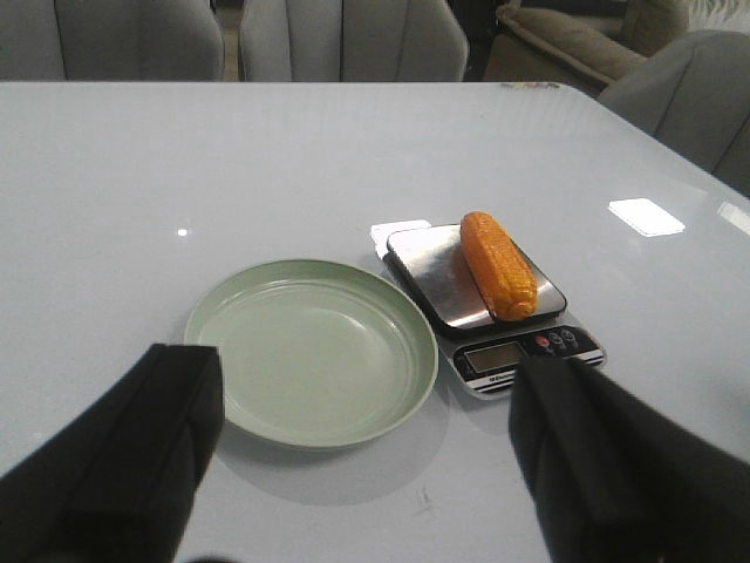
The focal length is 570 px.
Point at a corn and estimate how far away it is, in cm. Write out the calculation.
Pixel: (498, 264)
Opposite edges: (474, 277), (522, 253)
Apparent span = √((522 - 474)² + (277 - 253)²) = 54 px
True span ≈ 4.7 cm
Distance = focal length · true span / apparent span = 570 · 4.7 / 54 = 49.6 cm
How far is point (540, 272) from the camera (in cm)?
55.6
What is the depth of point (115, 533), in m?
0.070
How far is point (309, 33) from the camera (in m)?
1.167
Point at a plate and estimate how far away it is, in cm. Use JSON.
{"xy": [311, 350], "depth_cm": 46.8}
